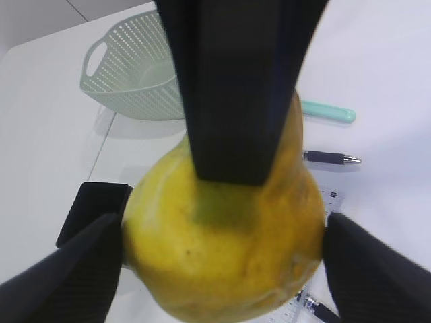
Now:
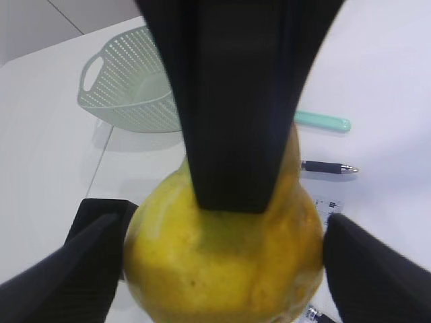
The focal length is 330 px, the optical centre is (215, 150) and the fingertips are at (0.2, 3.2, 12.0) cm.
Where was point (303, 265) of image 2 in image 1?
[301, 242]
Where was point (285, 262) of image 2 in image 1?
[283, 236]
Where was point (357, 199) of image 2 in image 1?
[359, 190]
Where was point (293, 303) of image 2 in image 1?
[290, 280]
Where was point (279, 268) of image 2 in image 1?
[276, 243]
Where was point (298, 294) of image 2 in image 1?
[295, 271]
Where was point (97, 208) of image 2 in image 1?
[97, 190]
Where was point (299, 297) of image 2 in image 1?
[296, 274]
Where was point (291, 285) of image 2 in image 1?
[288, 261]
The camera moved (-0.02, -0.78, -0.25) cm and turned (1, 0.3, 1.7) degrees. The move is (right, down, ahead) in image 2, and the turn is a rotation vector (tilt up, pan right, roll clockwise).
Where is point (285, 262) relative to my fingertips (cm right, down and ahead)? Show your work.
In image 1: (283, 236)
Lens distortion: small
Without the rotation = (283, 236) rotated by (-1, -0.3, -1.7) degrees = (284, 240)
Shift in y = 240 - 262 = -22 px
Pixels from centre = 240 - 150 = 90 px
Depth = (focal length * move down - pixels from centre * move ahead) / shift = (330 * (-0.78) - 90 * (-0.25)) / (-22) = (-257.4 - (-22.5)) / (-22) = -234.9 / (-22) = 10.7 cm
Right of the camera = (x - centre x) * depth / focal length = (285 - 215) * 10.7 / 330 = 2.3 cm
Down from the camera = (y - centre y) * depth / focal length = (262 - 150) * 10.7 / 330 = 3.6 cm
From the fingertips = (right, down, depth) - fingertips = (2.3, 3.6, 10.7) - (0.2, 3.2, 12.0) = (2.1, 0.4, -1.3) cm
Would the fingertips close on that exact spot? maybe
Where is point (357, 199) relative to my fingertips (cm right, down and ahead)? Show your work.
In image 1: (359, 190)
Lens distortion: small
Without the rotation = (359, 190) rotated by (-1, -0.3, -1.7) degrees = (358, 191)
Shift in y = 191 - 199 = -8 px, too small to triangulate
Estimated depth: about 32.6 cm
Right of the camera = (x - centre x) * depth / focal length = (357 - 215) * 32.6 / 330 = 14.0 cm
Down from the camera = (y - centre y) * depth / focal length = (199 - 150) * 32.6 / 330 = 4.8 cm
From the fingertips = (right, down, depth) - fingertips = (14.0, 4.8, 32.6) - (0.2, 3.2, 12.0) = (13.8, 1.6, 20.6) cm
Would the fingertips close on that exact spot? no
